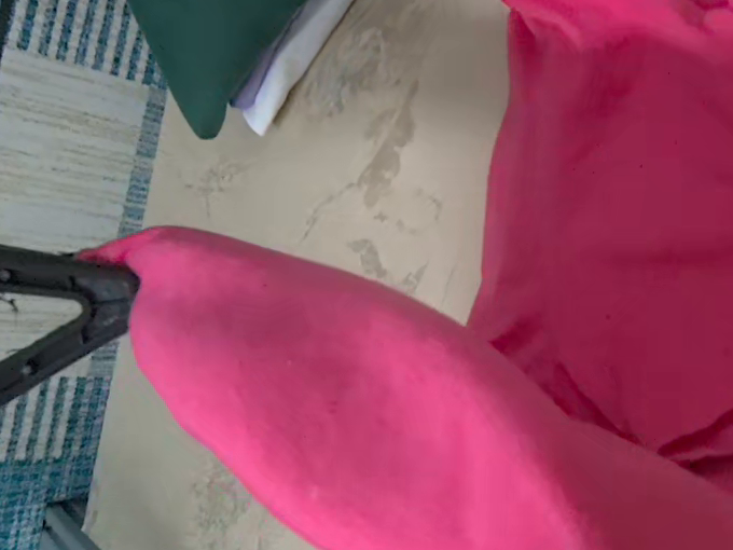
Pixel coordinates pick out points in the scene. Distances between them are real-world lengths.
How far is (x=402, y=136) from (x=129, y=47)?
0.415 metres

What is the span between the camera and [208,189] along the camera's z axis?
609mm

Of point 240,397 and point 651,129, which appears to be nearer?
point 240,397

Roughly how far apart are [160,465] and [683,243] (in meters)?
0.462

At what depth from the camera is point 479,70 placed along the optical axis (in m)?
0.374

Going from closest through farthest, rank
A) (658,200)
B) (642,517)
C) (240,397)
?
1. (642,517)
2. (240,397)
3. (658,200)

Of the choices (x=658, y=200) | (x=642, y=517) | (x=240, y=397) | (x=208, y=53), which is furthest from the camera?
(x=208, y=53)

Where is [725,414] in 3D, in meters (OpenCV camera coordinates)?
(0.120, 0.046, 0.228)

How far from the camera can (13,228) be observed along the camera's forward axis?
0.729 m

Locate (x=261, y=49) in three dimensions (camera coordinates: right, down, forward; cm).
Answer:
(-5.9, -13.1, 48.0)

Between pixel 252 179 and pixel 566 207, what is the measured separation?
0.969 ft

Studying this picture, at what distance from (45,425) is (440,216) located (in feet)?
1.658

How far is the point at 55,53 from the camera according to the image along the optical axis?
71.9 cm

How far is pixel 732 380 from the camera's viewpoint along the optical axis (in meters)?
0.229

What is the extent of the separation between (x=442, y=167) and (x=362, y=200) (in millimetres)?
69

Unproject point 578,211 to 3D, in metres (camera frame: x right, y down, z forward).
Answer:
(0.089, -0.025, 0.299)

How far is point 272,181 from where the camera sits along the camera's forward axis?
1.743 feet

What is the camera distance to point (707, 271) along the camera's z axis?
0.246m

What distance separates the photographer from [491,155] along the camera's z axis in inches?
14.16

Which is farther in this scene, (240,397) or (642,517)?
(240,397)

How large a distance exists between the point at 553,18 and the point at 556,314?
0.402 feet

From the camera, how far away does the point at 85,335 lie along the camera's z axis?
0.834ft
